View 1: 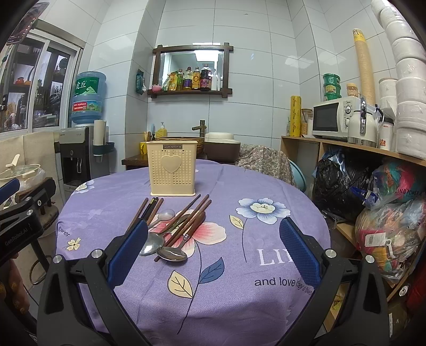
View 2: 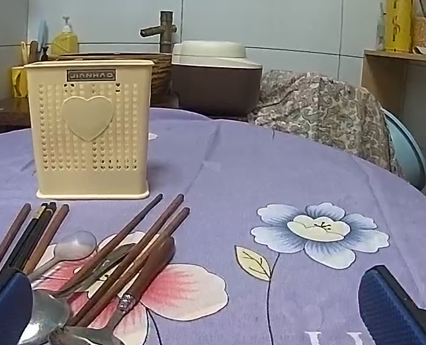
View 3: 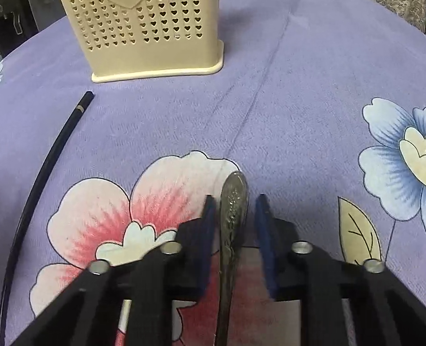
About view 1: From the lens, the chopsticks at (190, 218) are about 34.7 centimetres away.
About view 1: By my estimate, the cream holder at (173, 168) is 44.3 centimetres from the camera.
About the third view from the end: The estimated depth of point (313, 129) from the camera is 103.1 centimetres.
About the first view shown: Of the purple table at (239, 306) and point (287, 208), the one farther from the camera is point (287, 208).
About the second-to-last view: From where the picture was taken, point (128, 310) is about 26.9 centimetres away.
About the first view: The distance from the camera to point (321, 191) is 71.9 centimetres.
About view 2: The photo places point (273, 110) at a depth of 105.1 centimetres.
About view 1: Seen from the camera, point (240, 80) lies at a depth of 133.2 centimetres.
